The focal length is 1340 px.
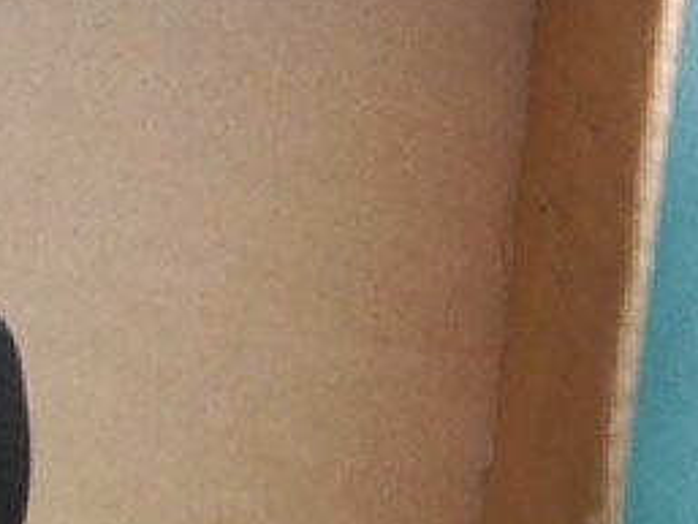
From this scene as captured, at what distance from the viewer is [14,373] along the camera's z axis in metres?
0.127

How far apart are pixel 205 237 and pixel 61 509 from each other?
0.057 m

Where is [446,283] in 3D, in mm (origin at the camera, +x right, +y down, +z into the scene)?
(18, 4, 255)

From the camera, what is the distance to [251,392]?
0.864 ft

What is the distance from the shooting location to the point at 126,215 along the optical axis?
260 mm

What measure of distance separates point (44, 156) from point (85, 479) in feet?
0.200

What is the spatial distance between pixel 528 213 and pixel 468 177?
0.066 ft

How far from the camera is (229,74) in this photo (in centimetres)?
25.3

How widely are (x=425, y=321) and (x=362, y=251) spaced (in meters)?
0.018

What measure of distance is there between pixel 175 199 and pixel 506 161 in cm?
6.3

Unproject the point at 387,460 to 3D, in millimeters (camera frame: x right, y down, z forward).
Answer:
(8, 37, 263)

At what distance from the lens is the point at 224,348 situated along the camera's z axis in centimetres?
26.2

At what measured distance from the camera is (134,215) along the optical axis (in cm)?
26.0

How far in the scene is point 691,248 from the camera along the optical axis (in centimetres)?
24.9

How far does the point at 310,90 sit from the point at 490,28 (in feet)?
0.117

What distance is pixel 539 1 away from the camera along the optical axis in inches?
9.51

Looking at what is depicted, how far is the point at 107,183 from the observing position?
0.259 metres

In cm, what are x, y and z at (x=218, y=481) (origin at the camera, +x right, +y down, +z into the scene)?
(-2.4, 4.0, 26.7)
